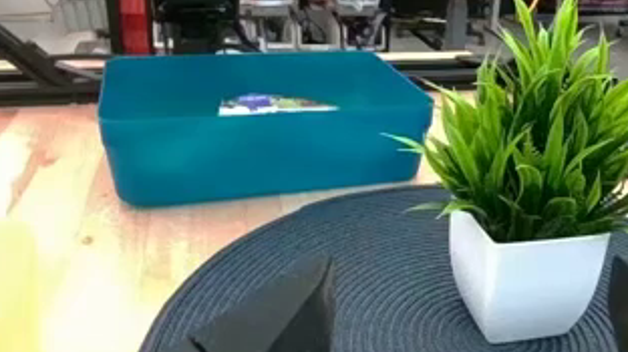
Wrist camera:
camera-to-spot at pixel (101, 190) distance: 53.2 cm.
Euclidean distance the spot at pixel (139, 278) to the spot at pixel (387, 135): 20.8 cm.
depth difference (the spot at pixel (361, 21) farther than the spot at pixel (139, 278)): 192.1 cm.
